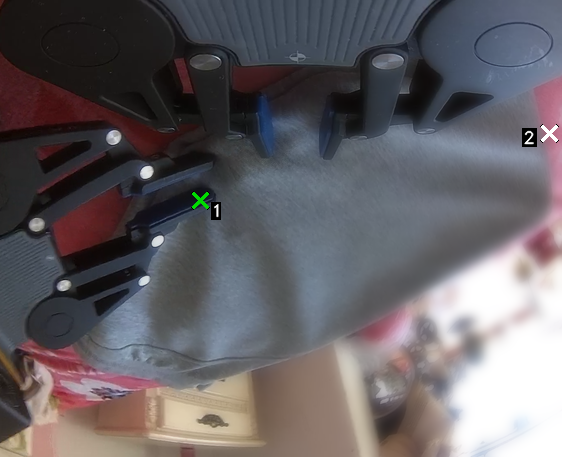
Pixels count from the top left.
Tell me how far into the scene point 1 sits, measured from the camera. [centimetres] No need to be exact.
19 cm.
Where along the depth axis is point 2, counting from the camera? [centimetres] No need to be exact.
18 cm.
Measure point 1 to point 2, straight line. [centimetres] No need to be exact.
28 cm.
